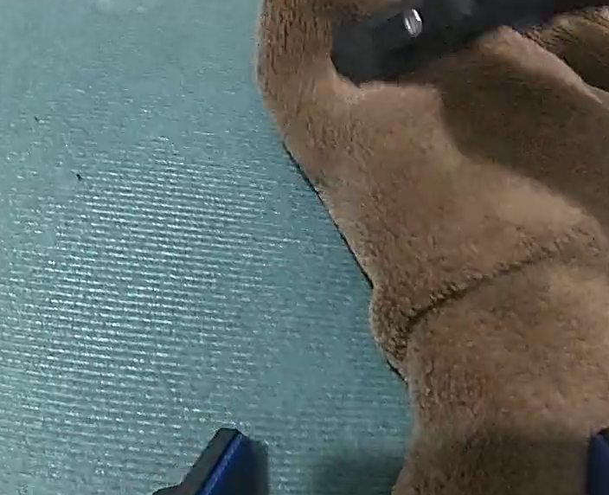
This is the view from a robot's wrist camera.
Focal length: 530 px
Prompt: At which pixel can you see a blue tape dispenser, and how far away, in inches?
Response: I can't tell, because I don't see any blue tape dispenser.

Prompt: what is distance of the green mat at pixel [40, 138] to the camera
Response: Approximately 6.0 inches.

